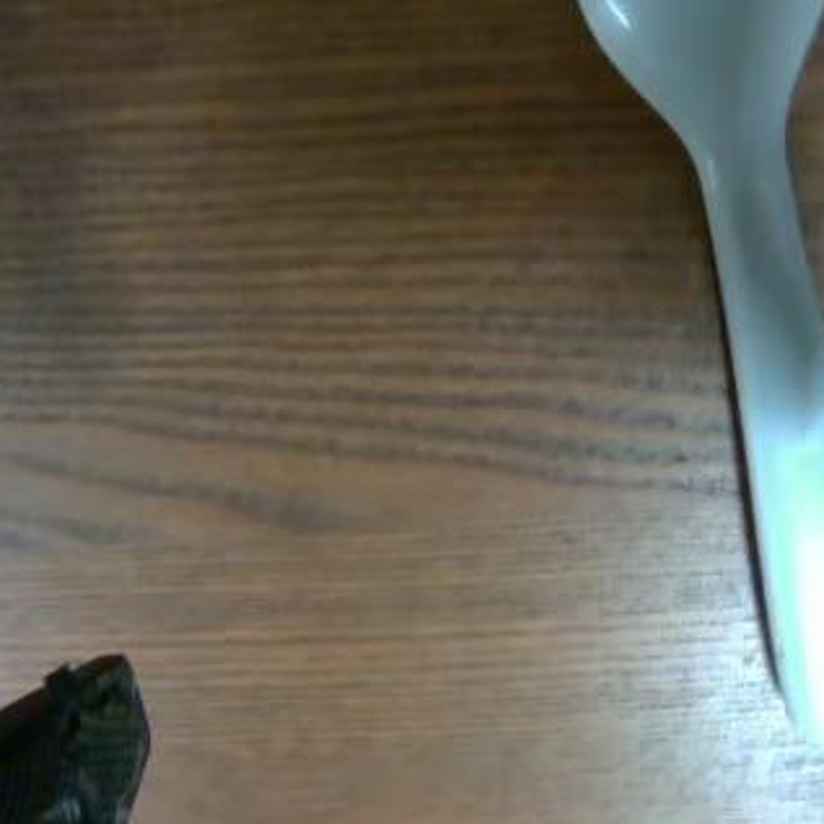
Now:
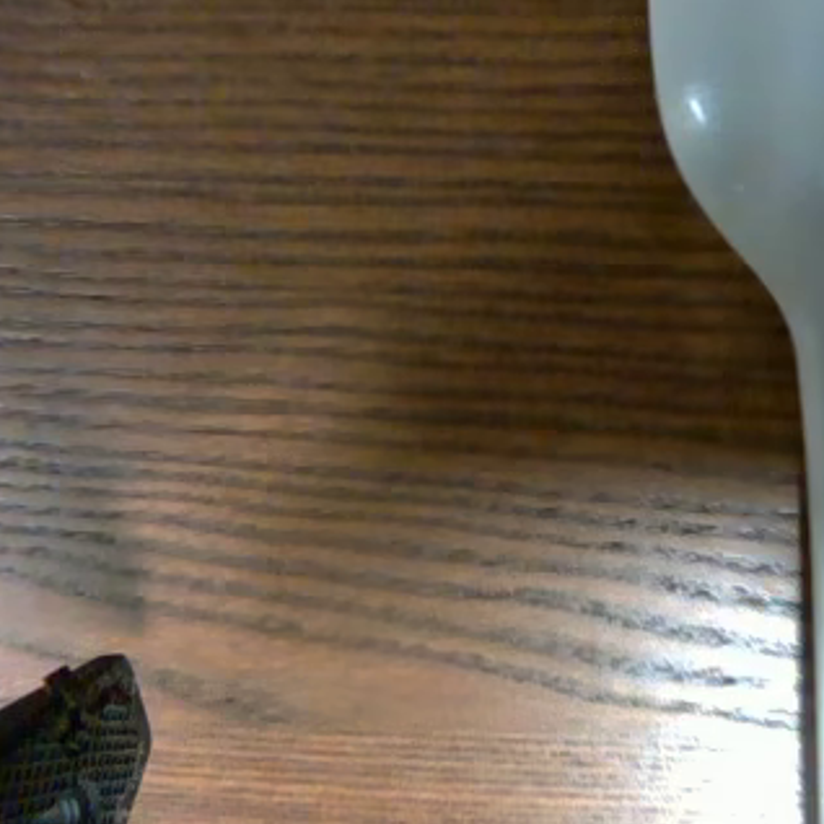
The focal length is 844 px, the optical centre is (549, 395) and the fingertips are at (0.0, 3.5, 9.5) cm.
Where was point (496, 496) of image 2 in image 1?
[482, 318]
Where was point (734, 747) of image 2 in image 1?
[690, 514]
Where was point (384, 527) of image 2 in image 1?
[398, 352]
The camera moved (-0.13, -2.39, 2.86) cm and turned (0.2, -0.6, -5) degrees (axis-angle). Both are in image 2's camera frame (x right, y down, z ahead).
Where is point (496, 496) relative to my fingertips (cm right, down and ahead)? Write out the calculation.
In image 1: (482, 318)
Lens distortion: small
Corrected for the turn = (482, 318) rotated by (-0.2, 0.6, 5) degrees = (498, 316)
Shift in y = 316 - 496 = -180 px
Pixels from centre = 316 - 395 = -79 px
Depth = (focal length · move down - pixels from centre · move ahead) / shift = (844 · (-2.39) - (-79) · 2.86) / (-180) = (-2017.16 - (-225.94)) / (-180) = -1791.22 / (-180) = 10.0 cm
Right of the camera = (x - centre x) · depth / focal length = (496 - 549) · 10.0 / 844 = -0.6 cm
Down from the camera = (y - centre y) · depth / focal length = (496 - 395) · 10.0 / 844 = 1.2 cm
Offset = (right, down, depth) - fingertips = (-0.6, 1.2, 10.0) - (0.0, 3.5, 9.5) = (-0.6, -2.3, 0.5) cm
Is that point where the fingertips would close? no
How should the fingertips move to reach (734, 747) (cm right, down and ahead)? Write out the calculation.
In image 1: (690, 514)
Lens distortion: small
Corrected for the turn = (690, 514) rotated by (-0.2, 0.6, 5) degrees = (688, 529)
Shift in y = 529 - 747 = -218 px
Pixels from centre = 529 - 395 = 134 px
Depth = (focal length · move down - pixels from centre · move ahead) / shift = (844 · (-2.39) - 134 · 2.86) / (-218) = (-2017.16 - 383.24) / (-218) = -2400.4 / (-218) = 11.0 cm
Right of the camera = (x - centre x) · depth / focal length = (734 - 549) · 11.0 / 844 = 2.4 cm
Down from the camera = (y - centre y) · depth / focal length = (747 - 395) · 11.0 / 844 = 4.6 cm
Offset = (right, down, depth) - fingertips = (2.4, 4.6, 11.0) - (0.0, 3.5, 9.5) = (2.4, 1.1, 1.5) cm
Is that point where the fingertips would close? maybe
